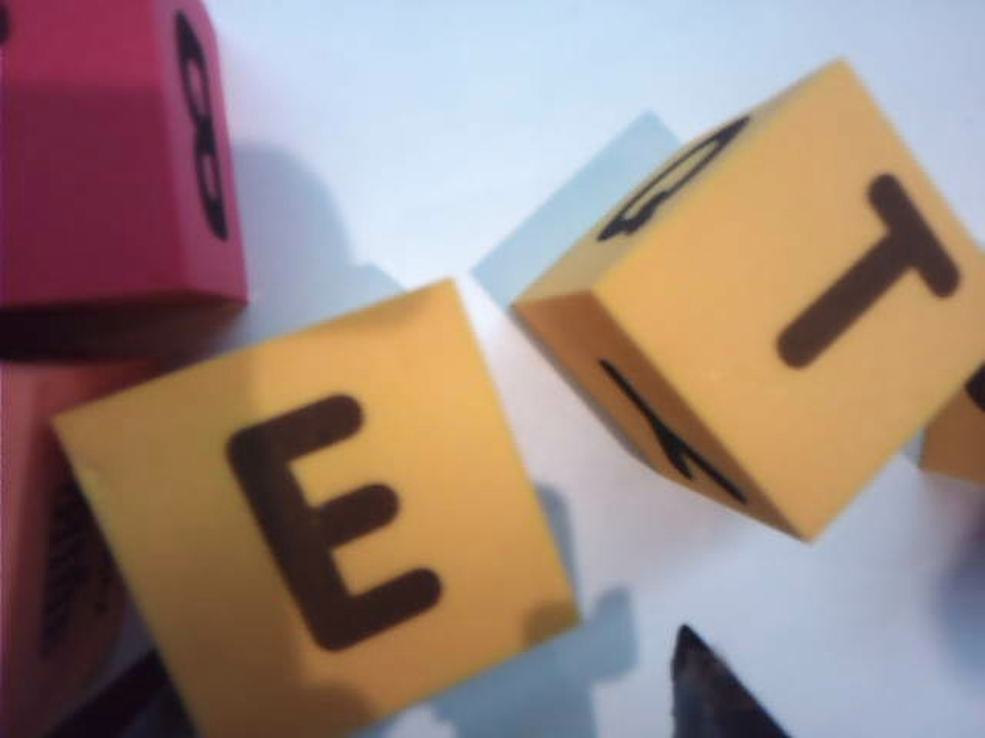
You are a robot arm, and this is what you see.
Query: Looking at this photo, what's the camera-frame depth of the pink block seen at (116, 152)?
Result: Seen from the camera, the pink block seen at (116, 152) lies at a depth of 0.080 m.
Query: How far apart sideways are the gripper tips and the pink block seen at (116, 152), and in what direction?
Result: Measured left/right from the fingertips, the pink block seen at (116, 152) sits 0.035 m to the left.
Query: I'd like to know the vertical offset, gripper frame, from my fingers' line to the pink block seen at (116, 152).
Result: In the gripper frame, the vertical correction needed to align with the pink block seen at (116, 152) is 0.062 m up.
